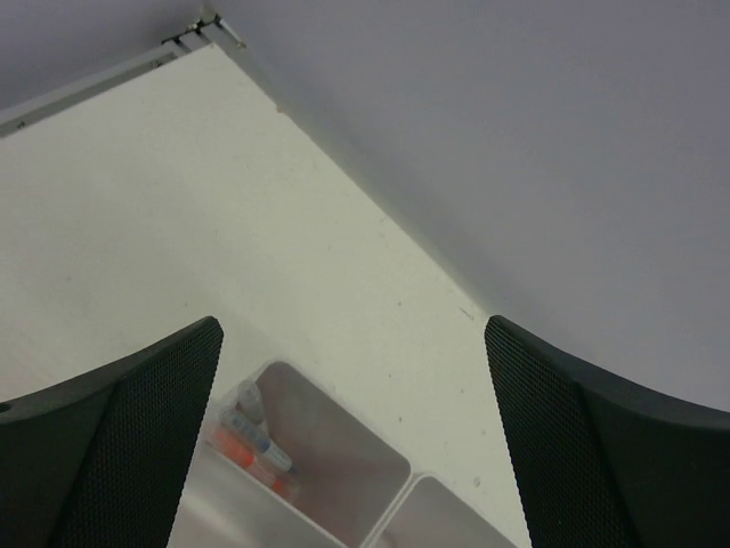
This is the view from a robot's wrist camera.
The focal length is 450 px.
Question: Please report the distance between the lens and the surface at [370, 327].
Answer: Maybe 16.1 in.

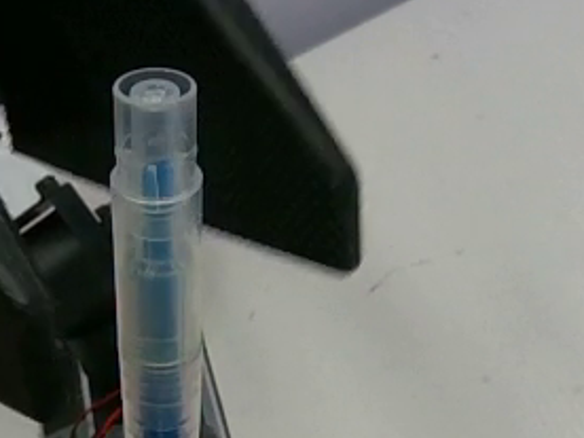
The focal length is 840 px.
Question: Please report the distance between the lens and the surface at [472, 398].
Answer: Maybe 18.1 in.

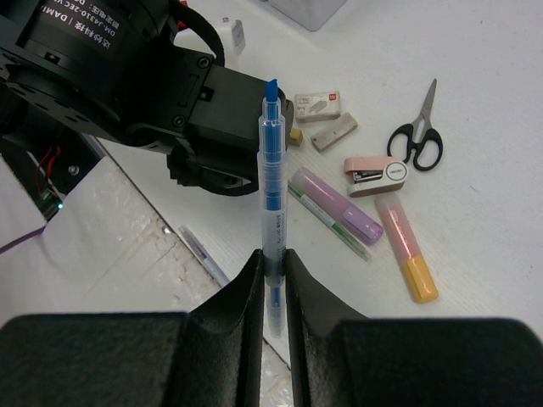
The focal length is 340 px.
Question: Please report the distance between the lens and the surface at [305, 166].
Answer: Maybe 15.6 in.

